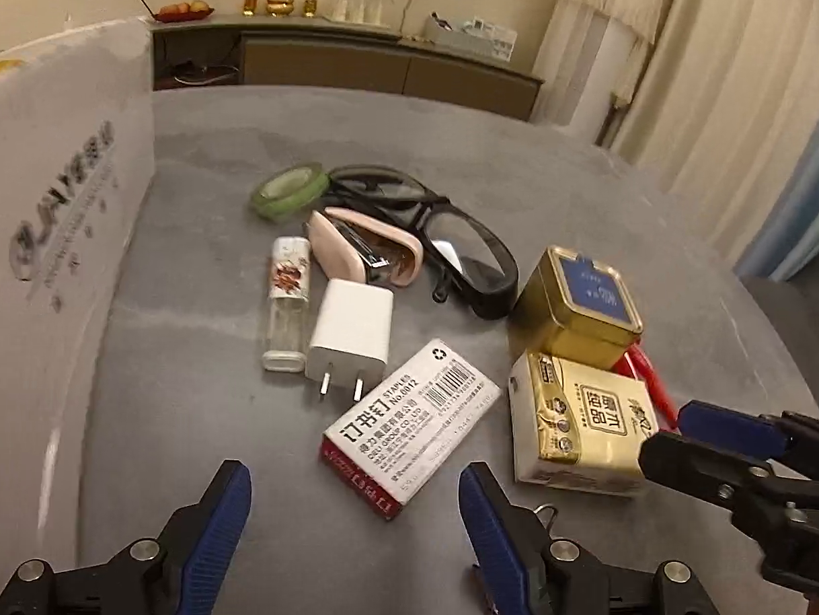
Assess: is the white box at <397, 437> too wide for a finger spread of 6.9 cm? nope
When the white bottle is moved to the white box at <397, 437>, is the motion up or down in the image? down
